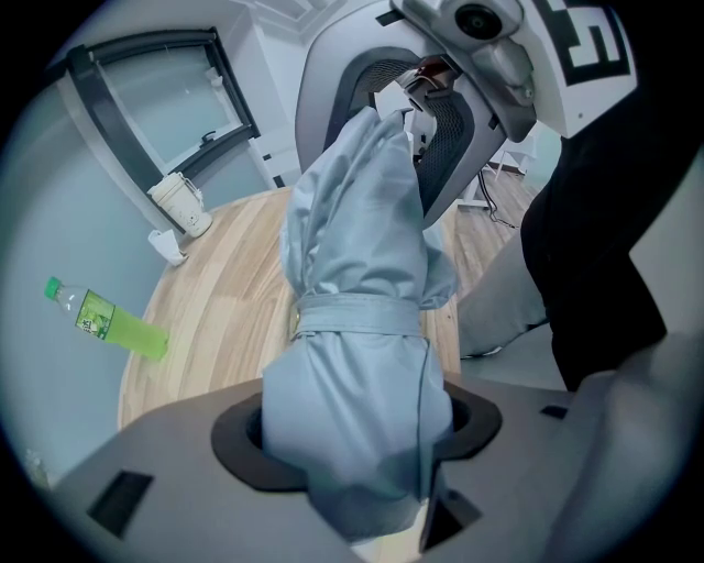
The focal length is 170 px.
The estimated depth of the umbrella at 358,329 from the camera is 3 inches.
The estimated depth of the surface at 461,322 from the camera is 19 inches.
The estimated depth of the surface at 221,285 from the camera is 9 inches.
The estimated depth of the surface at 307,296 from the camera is 3 inches.
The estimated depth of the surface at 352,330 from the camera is 3 inches.
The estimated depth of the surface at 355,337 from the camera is 3 inches.
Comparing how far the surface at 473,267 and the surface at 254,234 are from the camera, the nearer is the surface at 254,234.
